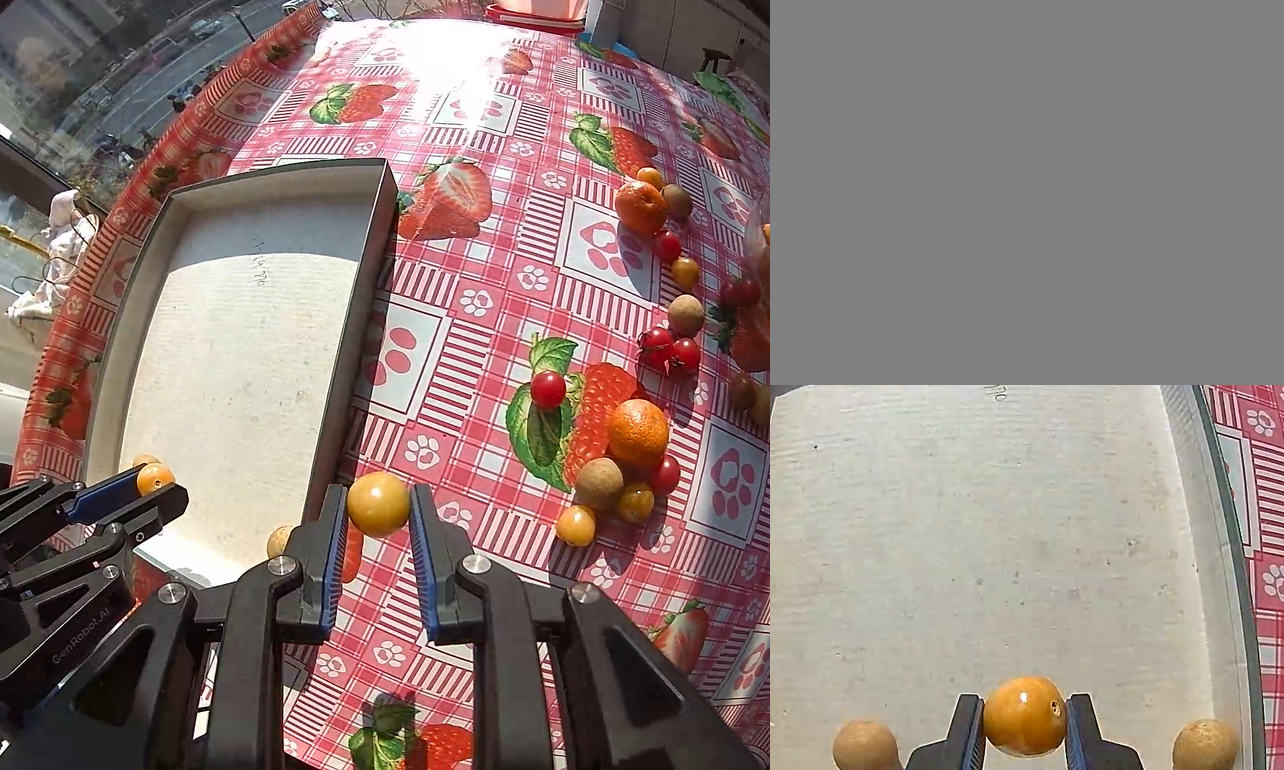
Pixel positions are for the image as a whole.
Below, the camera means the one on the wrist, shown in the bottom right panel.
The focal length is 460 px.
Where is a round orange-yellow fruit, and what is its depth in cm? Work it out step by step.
Location: (1024, 715)
Opposite edges: (1025, 676), (1025, 757)
Apparent size = 757 - 676 = 81 px
True size ≈ 2.0 cm
Depth = focal length × true size / apparent size = 460 × 2.0 / 81 = 11.4 cm
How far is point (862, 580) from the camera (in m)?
0.18
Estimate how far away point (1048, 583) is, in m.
0.18
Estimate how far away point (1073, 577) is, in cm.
18.5
